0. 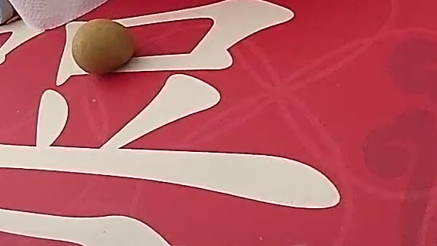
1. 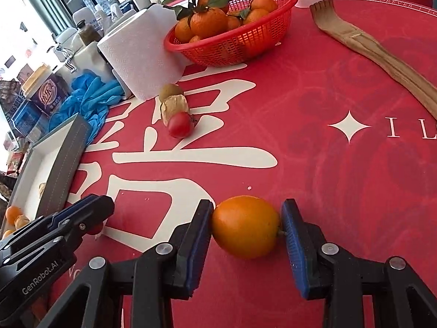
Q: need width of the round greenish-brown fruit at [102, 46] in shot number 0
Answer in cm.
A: about 2.8 cm
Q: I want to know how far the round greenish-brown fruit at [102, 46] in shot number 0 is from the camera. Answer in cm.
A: about 19.7 cm
